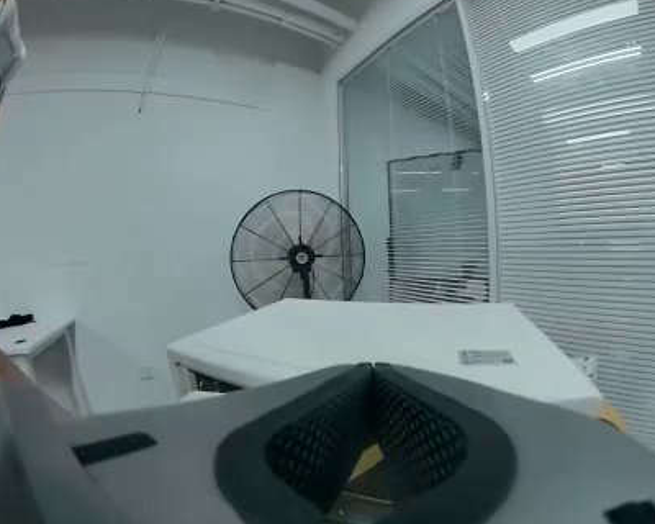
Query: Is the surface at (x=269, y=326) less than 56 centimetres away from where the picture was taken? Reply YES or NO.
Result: YES.
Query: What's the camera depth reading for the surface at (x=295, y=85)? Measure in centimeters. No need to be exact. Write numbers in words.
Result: One hundred seventy-five centimetres.
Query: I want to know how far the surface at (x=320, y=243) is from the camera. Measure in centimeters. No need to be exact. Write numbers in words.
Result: One hundred fifty-one centimetres.
